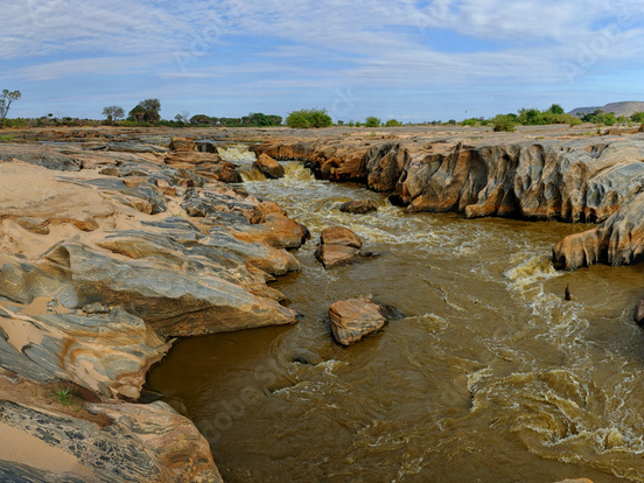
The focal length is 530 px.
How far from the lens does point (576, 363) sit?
8.35 meters

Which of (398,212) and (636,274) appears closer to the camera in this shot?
(636,274)

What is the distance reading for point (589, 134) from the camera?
26.7 meters

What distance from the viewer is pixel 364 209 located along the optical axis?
21317mm

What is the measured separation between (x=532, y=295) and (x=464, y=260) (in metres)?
3.13

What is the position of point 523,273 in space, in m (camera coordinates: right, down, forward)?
(5.09, 0.81, 12.91)

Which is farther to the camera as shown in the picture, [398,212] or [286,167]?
[286,167]

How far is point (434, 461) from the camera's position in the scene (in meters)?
6.34

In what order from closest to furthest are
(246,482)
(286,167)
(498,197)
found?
(246,482) → (498,197) → (286,167)

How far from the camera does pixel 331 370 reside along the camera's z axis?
8667mm

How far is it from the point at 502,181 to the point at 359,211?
5.71 metres

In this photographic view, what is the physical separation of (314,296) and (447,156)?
12411mm

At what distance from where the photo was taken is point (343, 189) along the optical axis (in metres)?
27.0

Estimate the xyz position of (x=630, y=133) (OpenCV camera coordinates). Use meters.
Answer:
(17.44, -6.09, 28.45)

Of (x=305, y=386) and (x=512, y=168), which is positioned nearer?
(x=305, y=386)

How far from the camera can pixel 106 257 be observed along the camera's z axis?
10053mm

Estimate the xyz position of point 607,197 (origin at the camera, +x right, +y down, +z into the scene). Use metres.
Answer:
(9.61, -1.47, 17.03)

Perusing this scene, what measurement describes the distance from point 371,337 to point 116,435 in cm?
523

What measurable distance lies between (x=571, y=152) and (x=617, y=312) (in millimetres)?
10252

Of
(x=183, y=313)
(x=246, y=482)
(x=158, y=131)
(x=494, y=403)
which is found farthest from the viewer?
(x=158, y=131)

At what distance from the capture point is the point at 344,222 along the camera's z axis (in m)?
19.7

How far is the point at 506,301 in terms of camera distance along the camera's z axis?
11.2 metres

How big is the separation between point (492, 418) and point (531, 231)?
11626 millimetres
